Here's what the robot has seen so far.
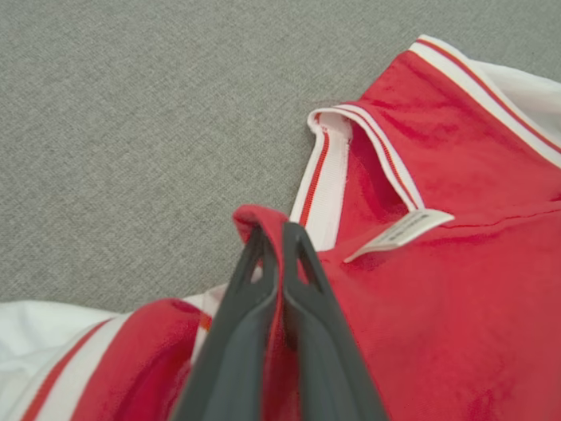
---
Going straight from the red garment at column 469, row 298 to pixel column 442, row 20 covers 190 mm.
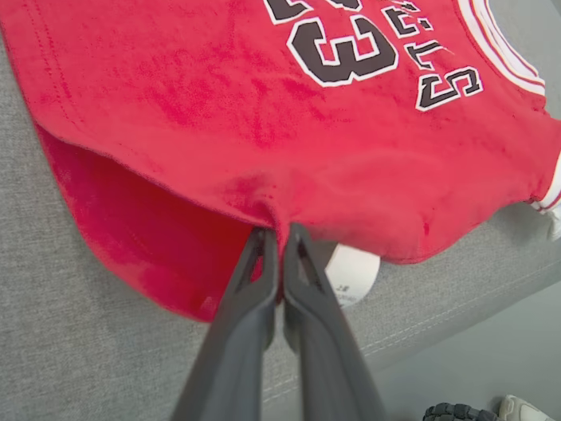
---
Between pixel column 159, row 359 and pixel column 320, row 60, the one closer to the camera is pixel column 159, row 359.
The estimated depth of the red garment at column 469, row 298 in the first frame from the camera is 163 mm.
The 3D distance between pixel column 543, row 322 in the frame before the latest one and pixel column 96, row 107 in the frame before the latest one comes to 220 mm.
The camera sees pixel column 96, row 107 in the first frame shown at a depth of 179 mm.
